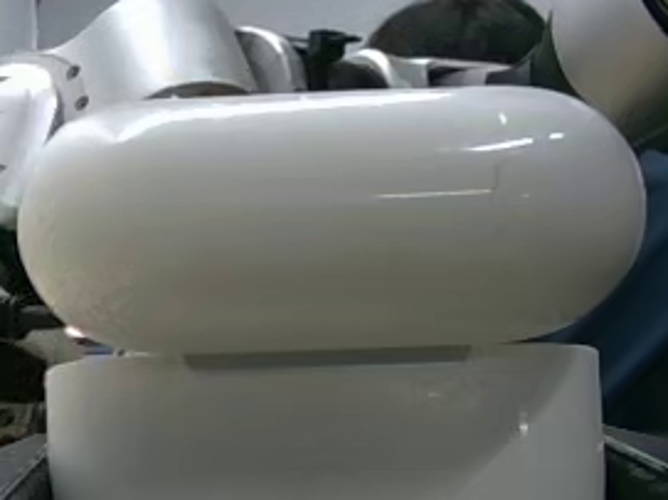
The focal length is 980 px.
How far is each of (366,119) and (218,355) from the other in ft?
0.077

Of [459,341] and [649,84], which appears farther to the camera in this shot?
[649,84]

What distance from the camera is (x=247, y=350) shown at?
0.083 m

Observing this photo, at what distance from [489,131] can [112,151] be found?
0.030m

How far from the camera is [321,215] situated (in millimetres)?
78

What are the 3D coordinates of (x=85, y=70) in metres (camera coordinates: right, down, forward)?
(-0.076, -0.055, 0.297)

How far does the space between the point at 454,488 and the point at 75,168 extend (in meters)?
0.042

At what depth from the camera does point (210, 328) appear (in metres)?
0.081

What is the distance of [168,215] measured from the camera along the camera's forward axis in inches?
3.05

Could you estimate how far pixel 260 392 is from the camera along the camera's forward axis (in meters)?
0.083

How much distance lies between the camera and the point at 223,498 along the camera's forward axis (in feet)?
0.272

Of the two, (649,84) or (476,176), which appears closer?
(476,176)

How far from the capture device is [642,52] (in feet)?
1.113

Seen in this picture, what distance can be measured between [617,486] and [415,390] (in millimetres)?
22

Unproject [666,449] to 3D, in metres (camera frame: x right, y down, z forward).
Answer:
(0.030, 0.018, 0.090)

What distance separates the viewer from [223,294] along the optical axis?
0.259 ft

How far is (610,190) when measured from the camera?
0.083 m

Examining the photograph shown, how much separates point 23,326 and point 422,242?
0.167 m

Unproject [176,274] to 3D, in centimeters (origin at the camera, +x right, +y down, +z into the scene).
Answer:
(-1.3, 0.2, 7.8)
